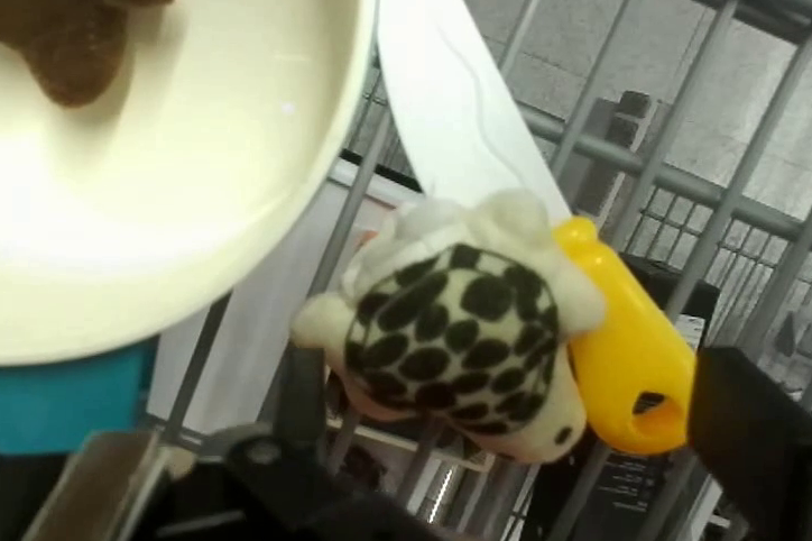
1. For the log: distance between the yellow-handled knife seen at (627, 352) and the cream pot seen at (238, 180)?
9.3 cm
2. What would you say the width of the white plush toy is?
6.4 cm
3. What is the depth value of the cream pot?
17.8 cm
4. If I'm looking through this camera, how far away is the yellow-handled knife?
18.1 cm
